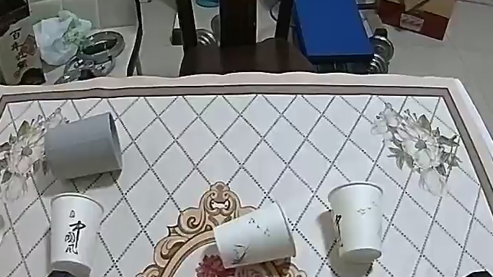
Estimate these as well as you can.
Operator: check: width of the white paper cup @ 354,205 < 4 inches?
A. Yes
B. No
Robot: A
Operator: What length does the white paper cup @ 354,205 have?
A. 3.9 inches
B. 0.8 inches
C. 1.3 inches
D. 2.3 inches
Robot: A
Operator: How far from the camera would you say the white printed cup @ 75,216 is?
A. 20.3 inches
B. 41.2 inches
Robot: A
